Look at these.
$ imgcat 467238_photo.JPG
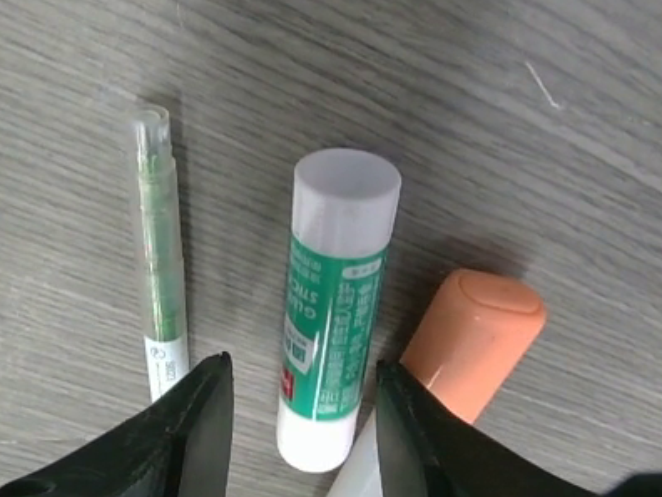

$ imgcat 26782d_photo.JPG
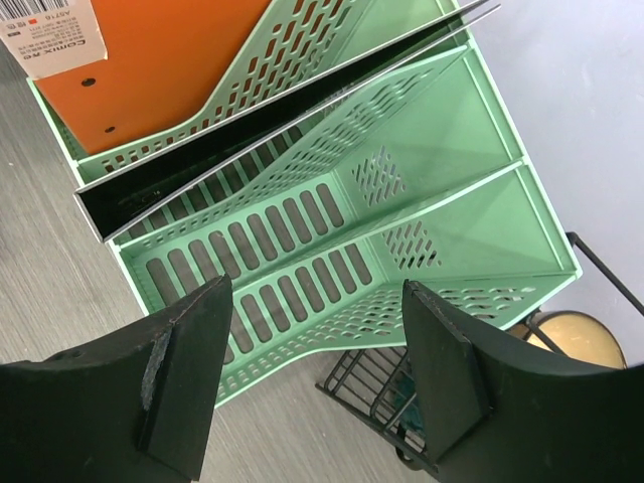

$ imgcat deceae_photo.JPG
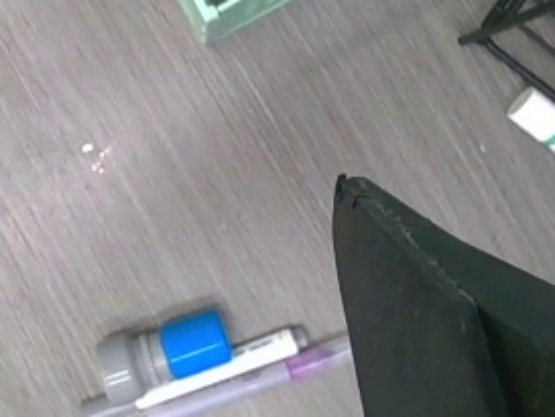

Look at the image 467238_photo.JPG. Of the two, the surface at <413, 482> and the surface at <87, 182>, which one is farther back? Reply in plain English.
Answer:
Between the surface at <87, 182> and the surface at <413, 482>, the one that lies farther from the camera is the surface at <87, 182>.
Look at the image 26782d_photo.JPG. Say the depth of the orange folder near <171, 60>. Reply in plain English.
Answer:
The image puts the orange folder near <171, 60> at a depth of 255 mm.
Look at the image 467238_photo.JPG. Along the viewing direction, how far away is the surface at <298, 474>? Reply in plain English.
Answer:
Judging by eye, the surface at <298, 474> is 194 mm from the camera.
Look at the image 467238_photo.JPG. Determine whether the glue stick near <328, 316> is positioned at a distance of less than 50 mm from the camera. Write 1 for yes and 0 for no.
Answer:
0
